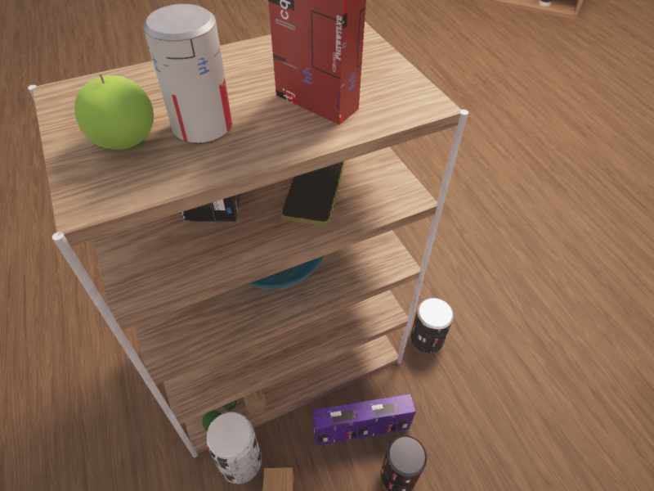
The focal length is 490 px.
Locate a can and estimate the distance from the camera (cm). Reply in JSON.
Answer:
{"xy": [431, 325], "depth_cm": 98.6}

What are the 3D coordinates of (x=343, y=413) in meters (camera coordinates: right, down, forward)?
(0.030, 0.303, 0.889)

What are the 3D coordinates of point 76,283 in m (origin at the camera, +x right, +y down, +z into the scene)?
(-0.599, 0.091, 1.177)

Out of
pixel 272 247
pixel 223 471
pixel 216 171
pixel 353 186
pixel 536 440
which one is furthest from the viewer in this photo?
pixel 536 440

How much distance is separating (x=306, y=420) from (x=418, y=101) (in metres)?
0.662

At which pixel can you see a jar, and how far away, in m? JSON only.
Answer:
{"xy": [234, 448], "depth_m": 0.788}

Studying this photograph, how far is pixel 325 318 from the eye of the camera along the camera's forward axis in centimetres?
92.3

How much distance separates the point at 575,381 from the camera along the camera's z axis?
3.372ft

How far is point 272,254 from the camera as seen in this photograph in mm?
629

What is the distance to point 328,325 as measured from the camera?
3.000 feet

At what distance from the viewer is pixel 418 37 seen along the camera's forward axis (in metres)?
1.950

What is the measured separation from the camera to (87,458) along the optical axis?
92.2cm

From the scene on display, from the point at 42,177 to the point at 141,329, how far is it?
92.5 centimetres

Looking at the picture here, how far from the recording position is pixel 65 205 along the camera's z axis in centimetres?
46.9

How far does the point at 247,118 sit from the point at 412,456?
0.600 meters

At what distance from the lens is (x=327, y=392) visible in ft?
3.274

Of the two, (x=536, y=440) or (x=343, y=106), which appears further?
(x=536, y=440)

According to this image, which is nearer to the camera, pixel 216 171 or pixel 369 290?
pixel 216 171

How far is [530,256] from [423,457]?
0.643 meters
